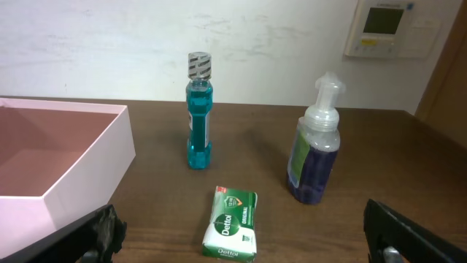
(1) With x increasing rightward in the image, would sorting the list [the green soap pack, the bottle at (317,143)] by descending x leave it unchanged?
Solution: No
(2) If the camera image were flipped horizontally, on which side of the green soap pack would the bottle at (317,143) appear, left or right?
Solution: Left
